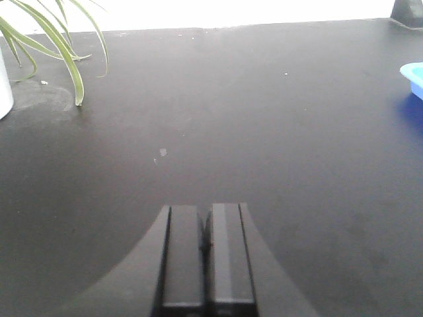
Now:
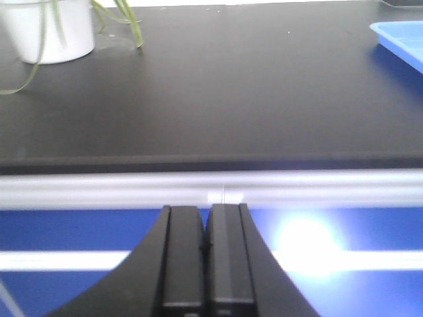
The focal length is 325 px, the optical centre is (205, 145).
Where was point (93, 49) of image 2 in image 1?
[10, 111]
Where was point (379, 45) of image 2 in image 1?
[412, 95]
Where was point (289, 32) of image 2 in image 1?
[286, 73]
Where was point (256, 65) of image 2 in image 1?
[247, 139]
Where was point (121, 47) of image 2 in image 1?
[53, 104]
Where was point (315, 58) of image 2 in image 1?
[331, 124]
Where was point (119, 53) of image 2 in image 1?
[48, 118]
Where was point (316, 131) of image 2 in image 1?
out of view
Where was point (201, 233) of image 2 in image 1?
on the gripper
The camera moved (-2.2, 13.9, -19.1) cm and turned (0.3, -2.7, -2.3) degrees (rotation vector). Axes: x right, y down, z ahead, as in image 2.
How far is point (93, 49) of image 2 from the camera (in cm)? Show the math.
Match in image 1: (10, 111)
Lens distortion: small
Corrected for the turn = (10, 111) rotated by (-0.3, 2.7, 2.3) degrees = (32, 106)
Shift in x = 32 - 93 = -61 px
Pixels from centre = 32 - 205 = -173 px
Depth = (focal length * move right - pixels from centre * move ahead) / shift = (325 * (-2.2) - (-173) * (-19.1)) / (-61) = (-715 - 3304.3) / (-61) = -4019.3 / (-61) = 65.9 cm
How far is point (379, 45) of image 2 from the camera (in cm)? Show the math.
Match in image 1: (412, 95)
Lens distortion: small
Corrected for the turn = (412, 95) rotated by (-0.3, 2.7, 2.3) degrees = (436, 104)
Shift in y = 104 - 45 = 59 px
Pixels from centre = 104 - 145 = -41 px
Depth = (focal length * move down - pixels from centre * move ahead) / shift = (325 * 13.9 - (-41) * (-19.1)) / 59 = (4517.5 - 783.1) / 59 = 3734.4 / 59 = 63.3 cm
